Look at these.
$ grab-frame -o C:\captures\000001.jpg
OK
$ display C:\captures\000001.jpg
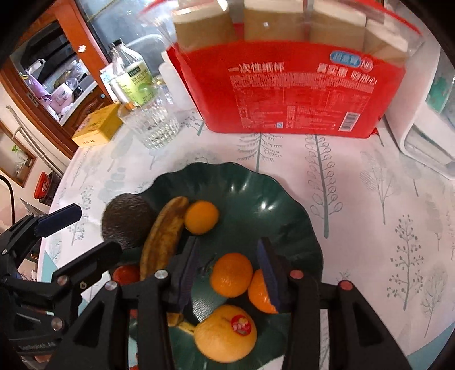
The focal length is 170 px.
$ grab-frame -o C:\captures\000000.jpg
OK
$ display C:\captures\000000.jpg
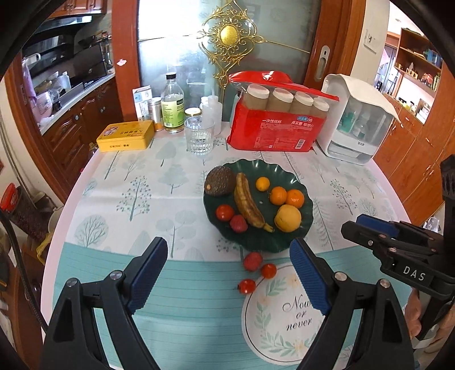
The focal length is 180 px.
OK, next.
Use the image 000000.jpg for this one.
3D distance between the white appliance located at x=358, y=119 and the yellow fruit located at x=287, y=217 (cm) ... 45.6
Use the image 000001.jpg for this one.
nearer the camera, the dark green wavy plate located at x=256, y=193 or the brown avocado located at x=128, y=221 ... brown avocado
